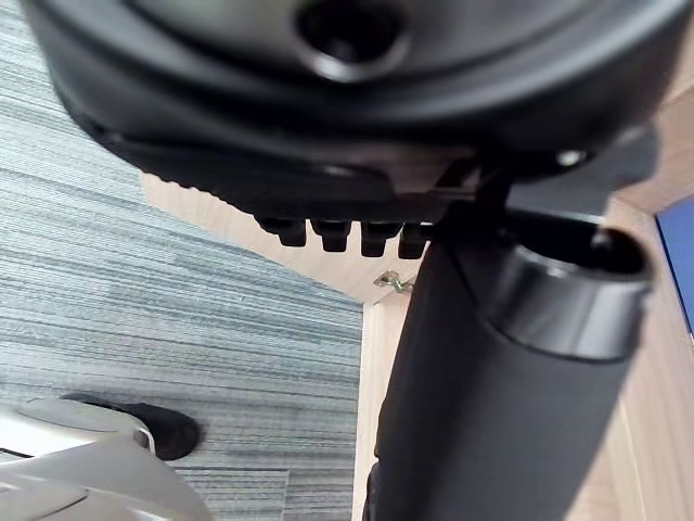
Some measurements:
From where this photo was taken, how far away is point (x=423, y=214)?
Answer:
6.5 centimeters
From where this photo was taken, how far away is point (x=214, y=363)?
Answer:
55.2 centimeters
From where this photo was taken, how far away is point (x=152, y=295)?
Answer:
54.5 centimeters
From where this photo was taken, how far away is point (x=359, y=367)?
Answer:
65.6 centimeters
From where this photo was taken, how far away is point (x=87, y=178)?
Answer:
55.8 centimeters
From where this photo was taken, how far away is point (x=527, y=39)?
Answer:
3.7 centimeters
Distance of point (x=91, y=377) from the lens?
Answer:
47.8 centimeters
